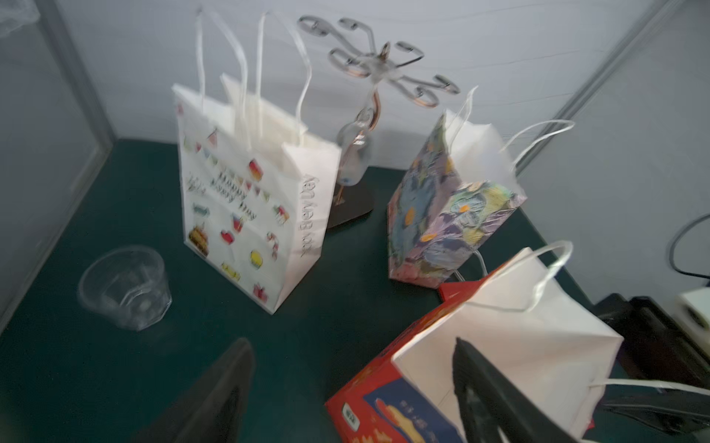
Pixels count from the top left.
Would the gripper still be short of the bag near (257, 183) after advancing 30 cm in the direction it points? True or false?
False
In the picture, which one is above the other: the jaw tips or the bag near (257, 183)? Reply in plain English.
In the picture, the bag near (257, 183) is above the jaw tips.
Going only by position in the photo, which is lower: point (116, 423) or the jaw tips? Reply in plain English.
Point (116, 423) is lower in the photo.
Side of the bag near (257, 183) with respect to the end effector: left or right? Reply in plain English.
I'd say left.
